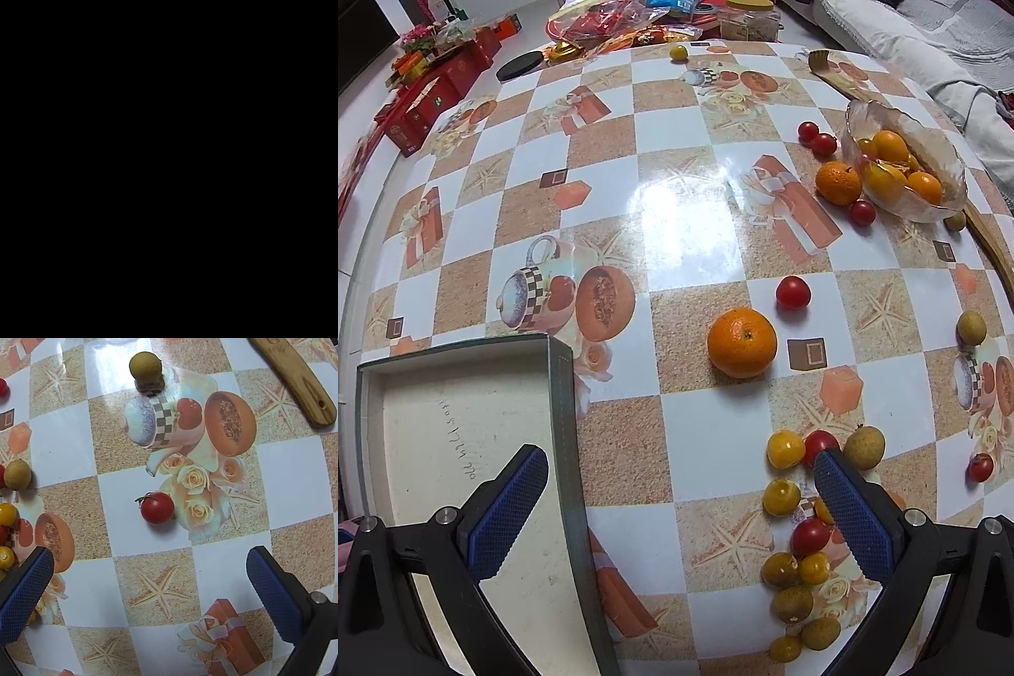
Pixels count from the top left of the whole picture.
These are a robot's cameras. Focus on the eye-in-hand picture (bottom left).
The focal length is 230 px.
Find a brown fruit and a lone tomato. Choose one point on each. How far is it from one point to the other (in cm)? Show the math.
Brown fruit: pixel (145, 366), depth: about 15.5 cm
Lone tomato: pixel (157, 507), depth: about 15.3 cm
Difference in the image plane: about 10.4 cm
Depth difference = 15.5 - 15.3 = 0.2 cm
Distance = sqrt(difference in the image plane^2 + depth difference^2) = sqrt(10.4^2 + 0.2^2) = 10.4 cm
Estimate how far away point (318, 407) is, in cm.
14.3
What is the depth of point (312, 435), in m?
0.153
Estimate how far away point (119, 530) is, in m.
0.175
